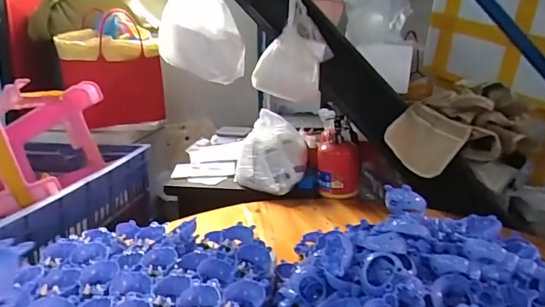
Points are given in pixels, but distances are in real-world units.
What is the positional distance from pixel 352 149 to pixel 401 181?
11.25 inches

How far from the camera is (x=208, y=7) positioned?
4.162ft

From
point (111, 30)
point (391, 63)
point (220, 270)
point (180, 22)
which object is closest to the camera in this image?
point (220, 270)

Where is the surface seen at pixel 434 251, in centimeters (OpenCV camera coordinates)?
(23.9, 14.5, 60.2)

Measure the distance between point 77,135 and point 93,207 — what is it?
15.73 inches

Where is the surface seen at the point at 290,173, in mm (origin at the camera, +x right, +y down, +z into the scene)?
(56, 64, 1293)

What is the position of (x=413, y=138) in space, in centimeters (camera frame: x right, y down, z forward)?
(41.0, -4.3, 118.3)

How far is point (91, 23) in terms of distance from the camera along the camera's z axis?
1878 mm

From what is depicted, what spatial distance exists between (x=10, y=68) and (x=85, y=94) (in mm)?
718

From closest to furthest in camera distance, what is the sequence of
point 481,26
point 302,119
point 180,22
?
point 180,22 < point 481,26 < point 302,119

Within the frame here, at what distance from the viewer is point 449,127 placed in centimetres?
113.9

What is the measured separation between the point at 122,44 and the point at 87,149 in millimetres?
531

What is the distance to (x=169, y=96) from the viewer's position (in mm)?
2487

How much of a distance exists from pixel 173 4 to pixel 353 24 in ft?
1.955

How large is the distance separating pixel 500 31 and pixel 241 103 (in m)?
1.467

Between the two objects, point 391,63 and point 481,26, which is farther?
point 481,26

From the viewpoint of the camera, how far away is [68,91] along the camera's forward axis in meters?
1.416

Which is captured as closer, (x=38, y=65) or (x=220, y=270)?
(x=220, y=270)

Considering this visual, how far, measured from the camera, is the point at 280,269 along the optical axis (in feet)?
2.636

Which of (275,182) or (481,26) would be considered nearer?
(275,182)

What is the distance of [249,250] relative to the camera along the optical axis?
71.1 cm

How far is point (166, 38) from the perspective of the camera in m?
1.238

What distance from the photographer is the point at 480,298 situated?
1.701 ft
